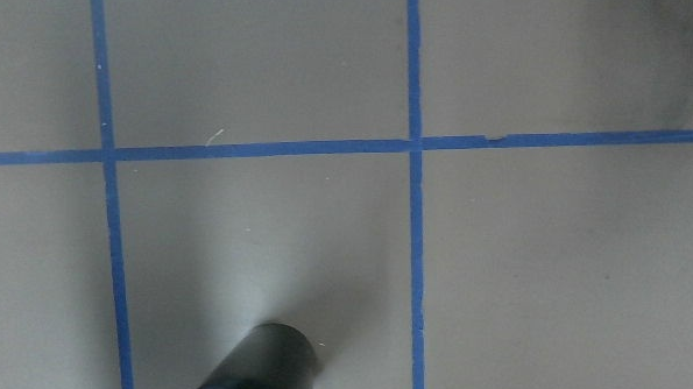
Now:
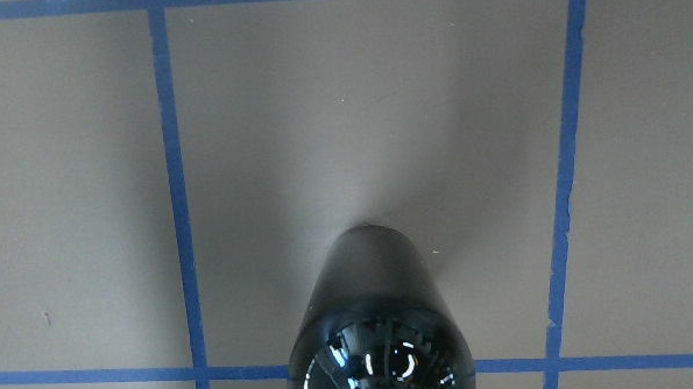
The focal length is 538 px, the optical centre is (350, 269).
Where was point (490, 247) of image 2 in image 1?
[364, 341]
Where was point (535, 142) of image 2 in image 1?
[393, 262]
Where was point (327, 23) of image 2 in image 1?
[237, 175]
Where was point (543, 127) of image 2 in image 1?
[398, 251]
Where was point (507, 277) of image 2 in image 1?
[378, 365]
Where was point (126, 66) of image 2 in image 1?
[84, 202]
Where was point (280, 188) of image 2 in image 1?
[200, 293]
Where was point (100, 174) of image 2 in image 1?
[59, 281]
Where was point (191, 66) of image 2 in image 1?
[134, 203]
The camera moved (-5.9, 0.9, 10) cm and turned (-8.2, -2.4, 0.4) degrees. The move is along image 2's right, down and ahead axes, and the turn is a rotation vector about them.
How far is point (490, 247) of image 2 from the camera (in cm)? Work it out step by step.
In image 1: (364, 341)
Lens distortion: small
Corrected for the turn = (364, 341) rotated by (8.2, 2.4, -0.4) degrees = (387, 263)
Shift in x = 387 - 490 = -103 px
Pixels from centre = 387 - 350 = 37 px
Depth = (focal length * move right - pixels from centre * move ahead) / shift = (538 * (-5.9) - 37 * 10) / (-103) = (-3174.2 - 370) / (-103) = -3544.2 / (-103) = 34.4 cm
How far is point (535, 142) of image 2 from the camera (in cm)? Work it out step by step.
In image 1: (393, 262)
Lens distortion: small
Corrected for the turn = (393, 262) rotated by (8.2, 2.4, -0.4) degrees = (416, 184)
Shift in x = 416 - 535 = -119 px
Pixels from centre = 416 - 350 = 66 px
Depth = (focal length * move right - pixels from centre * move ahead) / shift = (538 * (-5.9) - 66 * 10) / (-119) = (-3174.2 - 660) / (-119) = -3834.2 / (-119) = 32.2 cm
